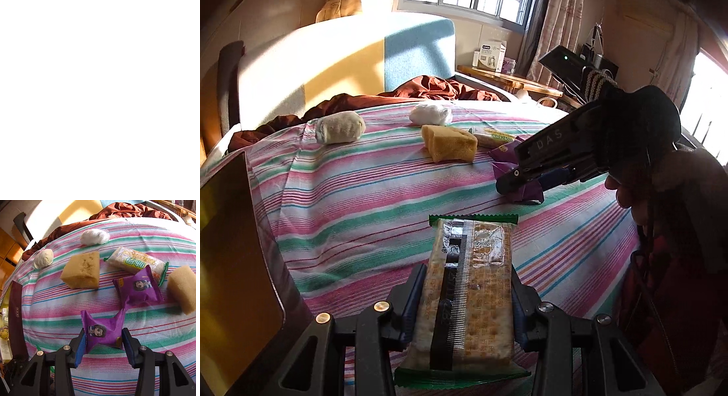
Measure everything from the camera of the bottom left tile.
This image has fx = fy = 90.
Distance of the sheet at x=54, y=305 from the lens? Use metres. 0.176 m.
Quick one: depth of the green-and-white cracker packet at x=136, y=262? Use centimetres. 13.2 cm.
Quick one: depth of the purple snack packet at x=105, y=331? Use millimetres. 93 mm.
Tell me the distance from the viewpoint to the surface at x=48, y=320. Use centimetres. 16.8 cm.
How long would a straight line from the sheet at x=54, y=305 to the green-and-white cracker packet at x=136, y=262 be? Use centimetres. 17.5 cm.
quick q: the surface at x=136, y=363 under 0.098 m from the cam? Yes.
